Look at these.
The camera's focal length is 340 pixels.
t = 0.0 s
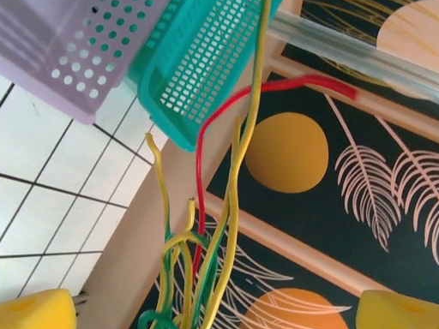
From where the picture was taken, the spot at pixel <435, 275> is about 25 inches away.
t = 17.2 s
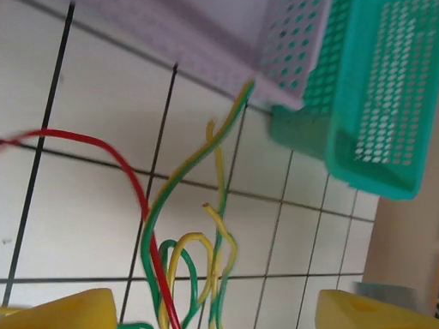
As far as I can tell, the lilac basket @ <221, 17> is 14 inches from the camera.
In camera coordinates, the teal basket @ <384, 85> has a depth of 21 inches.
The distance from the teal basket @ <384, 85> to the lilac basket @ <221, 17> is 12 inches.
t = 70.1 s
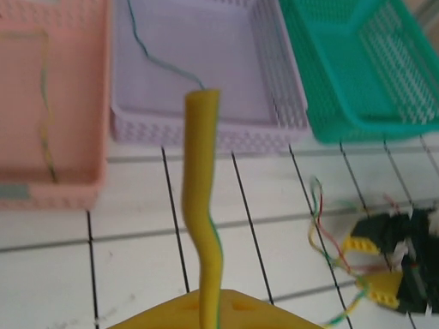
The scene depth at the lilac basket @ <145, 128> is 16 inches.
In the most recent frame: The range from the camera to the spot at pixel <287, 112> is 20 inches.
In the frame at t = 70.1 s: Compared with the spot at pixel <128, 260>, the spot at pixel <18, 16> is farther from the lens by 3 inches.
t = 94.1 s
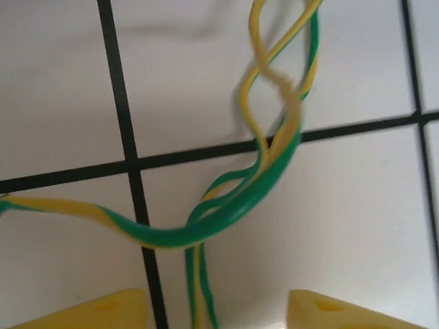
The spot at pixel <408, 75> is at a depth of 5 inches.
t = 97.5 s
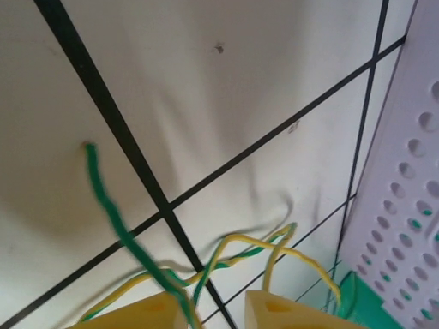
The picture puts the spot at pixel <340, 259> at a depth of 11 inches.
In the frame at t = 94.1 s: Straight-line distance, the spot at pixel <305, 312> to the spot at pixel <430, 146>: 3 inches.
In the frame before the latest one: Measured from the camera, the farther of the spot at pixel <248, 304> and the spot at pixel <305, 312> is the spot at pixel <248, 304>.
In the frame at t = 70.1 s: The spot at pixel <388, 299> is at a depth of 16 inches.
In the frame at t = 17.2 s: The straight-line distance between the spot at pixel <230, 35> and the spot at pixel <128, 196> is 8 inches.
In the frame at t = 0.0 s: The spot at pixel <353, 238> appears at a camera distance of 26 inches.
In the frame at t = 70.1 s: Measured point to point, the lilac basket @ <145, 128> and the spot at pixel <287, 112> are 8 inches apart.
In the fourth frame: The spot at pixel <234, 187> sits 4 inches from the camera.
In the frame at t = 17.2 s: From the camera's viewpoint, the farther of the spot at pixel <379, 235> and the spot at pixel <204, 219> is the spot at pixel <379, 235>.
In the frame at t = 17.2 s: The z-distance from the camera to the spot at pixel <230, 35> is 14 inches.
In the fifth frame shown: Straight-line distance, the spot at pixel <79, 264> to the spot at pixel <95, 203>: 1 inch.
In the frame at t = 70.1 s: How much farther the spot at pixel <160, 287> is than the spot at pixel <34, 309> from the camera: 2 inches.
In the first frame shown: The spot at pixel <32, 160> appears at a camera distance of 15 inches.
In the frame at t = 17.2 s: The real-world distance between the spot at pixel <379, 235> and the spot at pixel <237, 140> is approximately 18 inches.
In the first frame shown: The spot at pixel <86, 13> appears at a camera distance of 13 inches.
